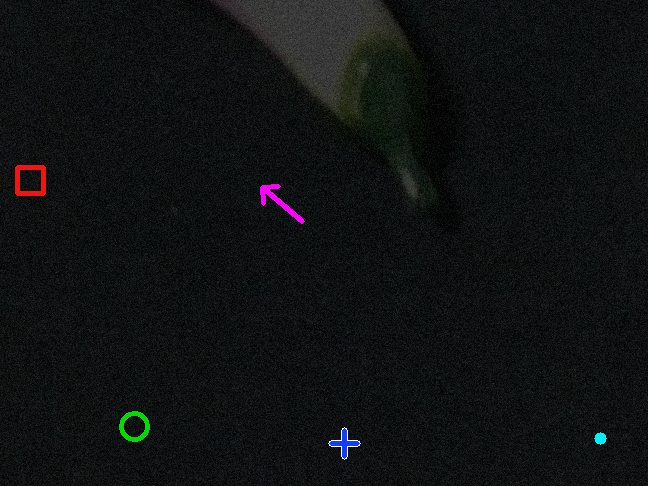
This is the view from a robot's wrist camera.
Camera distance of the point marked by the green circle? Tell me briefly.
37.0 centimetres or so.
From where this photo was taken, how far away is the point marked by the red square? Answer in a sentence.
That's 39.1 centimetres.
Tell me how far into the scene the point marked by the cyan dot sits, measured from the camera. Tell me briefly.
Roughly 36.1 centimetres from the viewpoint.
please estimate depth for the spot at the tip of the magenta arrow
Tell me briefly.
38.6 centimetres, roughly.
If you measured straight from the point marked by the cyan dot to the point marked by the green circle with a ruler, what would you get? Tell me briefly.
Straight line: 11.4 centimetres.
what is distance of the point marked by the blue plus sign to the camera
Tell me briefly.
36.5 centimetres, roughly.
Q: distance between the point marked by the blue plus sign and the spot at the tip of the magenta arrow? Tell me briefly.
Straight line: 7.0 centimetres.
